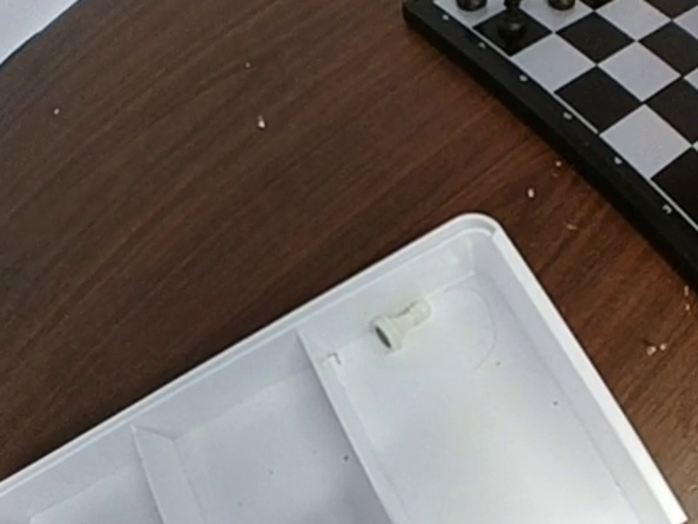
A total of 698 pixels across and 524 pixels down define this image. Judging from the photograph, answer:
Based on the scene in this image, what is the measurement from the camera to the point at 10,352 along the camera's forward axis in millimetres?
290

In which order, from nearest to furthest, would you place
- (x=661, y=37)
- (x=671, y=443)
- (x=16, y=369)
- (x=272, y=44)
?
(x=671, y=443) → (x=661, y=37) → (x=16, y=369) → (x=272, y=44)

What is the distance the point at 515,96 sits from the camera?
10.30 inches

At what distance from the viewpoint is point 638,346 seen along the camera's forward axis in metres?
0.210

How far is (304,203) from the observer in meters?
0.279

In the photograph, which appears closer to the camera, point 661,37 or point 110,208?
point 661,37

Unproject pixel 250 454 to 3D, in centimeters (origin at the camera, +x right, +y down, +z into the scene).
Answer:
(-4.3, 8.0, 22.8)

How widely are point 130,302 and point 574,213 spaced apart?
0.222 meters

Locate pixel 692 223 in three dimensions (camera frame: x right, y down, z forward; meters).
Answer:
(0.145, -0.019, 0.211)

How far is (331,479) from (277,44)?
25.8 centimetres

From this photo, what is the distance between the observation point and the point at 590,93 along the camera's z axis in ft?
0.823

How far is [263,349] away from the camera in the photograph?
210 mm

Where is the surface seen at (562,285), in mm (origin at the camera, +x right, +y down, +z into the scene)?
(91, 9, 230)

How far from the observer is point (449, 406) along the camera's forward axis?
0.216m

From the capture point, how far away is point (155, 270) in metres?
0.285

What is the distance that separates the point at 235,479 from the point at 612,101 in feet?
0.800

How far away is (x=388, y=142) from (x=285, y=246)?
0.242 feet

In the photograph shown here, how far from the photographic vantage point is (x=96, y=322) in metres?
0.281

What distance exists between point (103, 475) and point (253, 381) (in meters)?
0.091

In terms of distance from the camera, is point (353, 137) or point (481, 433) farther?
point (353, 137)

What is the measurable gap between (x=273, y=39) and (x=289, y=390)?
0.223m

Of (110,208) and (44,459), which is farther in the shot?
(110,208)

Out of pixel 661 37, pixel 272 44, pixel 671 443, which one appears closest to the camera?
pixel 671 443
